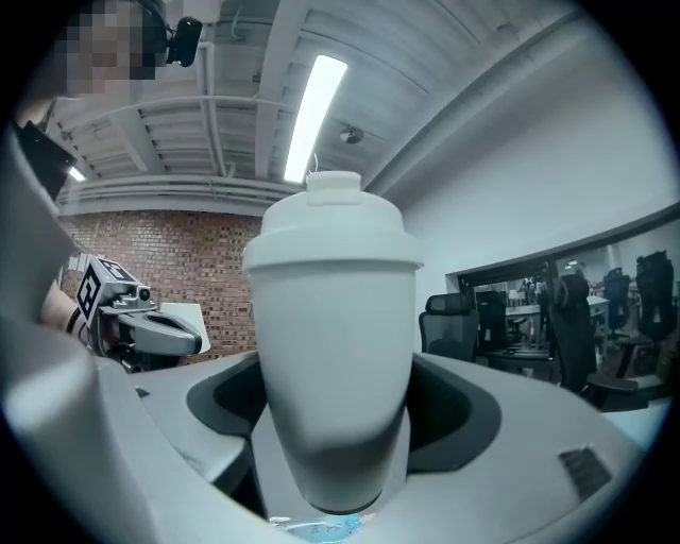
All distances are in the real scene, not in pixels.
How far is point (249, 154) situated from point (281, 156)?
0.42 meters

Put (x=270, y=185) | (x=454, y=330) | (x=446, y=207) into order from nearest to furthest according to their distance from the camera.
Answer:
(x=454, y=330) < (x=446, y=207) < (x=270, y=185)

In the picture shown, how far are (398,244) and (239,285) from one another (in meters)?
2.22

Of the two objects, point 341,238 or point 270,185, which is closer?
point 341,238

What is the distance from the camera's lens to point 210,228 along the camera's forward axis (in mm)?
1809

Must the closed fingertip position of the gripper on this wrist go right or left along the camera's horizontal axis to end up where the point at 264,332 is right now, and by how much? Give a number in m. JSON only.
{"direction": "left", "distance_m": 0.021}

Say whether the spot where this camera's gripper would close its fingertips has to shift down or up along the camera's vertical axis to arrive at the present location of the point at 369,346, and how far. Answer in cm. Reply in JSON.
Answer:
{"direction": "up", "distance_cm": 2.8}

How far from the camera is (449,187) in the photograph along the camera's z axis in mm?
1371

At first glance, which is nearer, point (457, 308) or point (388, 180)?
point (457, 308)

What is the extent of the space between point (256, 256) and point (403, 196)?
7.971 ft

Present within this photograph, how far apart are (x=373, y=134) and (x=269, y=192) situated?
1.46 m

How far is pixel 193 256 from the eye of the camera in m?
1.66

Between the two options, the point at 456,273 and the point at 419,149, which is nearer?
the point at 419,149

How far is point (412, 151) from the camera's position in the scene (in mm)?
1210

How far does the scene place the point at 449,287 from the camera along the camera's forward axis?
140.0 centimetres

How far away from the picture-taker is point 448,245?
4.577ft

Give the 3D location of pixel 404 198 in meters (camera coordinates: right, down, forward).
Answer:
(0.907, -1.008, 2.010)

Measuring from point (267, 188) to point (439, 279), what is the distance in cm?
229.7

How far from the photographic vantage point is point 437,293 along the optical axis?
4.836 ft

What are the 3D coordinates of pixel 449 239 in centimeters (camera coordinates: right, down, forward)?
(110.4, -31.1, 138.6)

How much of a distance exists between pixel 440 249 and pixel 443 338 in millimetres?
883

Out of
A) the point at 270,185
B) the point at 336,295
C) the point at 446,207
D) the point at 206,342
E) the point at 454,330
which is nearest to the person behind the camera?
the point at 336,295

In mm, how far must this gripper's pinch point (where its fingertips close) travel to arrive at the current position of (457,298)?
1403

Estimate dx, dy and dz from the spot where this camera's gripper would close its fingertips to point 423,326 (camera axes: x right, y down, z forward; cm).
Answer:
(76.7, 44.8, 118.8)

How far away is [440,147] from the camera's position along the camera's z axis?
1.42 metres

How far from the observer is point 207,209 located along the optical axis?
70.69 inches

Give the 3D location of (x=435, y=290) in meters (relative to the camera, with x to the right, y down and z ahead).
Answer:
(0.999, 0.204, 1.505)
